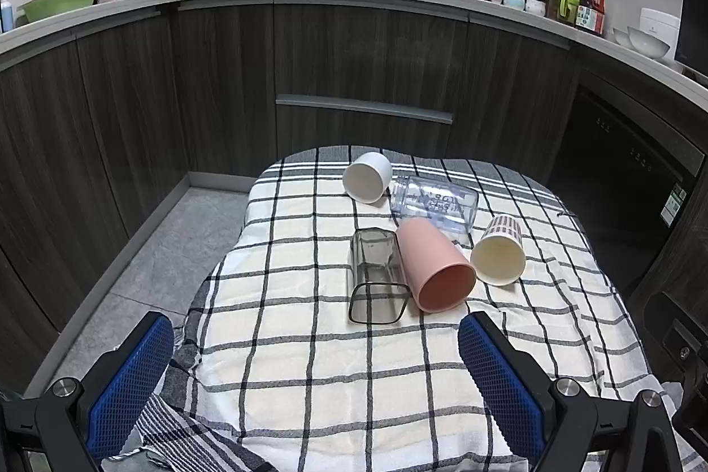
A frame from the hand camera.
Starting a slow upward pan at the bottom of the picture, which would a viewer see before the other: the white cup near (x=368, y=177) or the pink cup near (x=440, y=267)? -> the pink cup
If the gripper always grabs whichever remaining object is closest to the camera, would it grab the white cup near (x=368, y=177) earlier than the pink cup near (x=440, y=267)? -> no
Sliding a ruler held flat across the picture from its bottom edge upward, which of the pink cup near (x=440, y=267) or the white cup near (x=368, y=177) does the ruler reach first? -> the pink cup
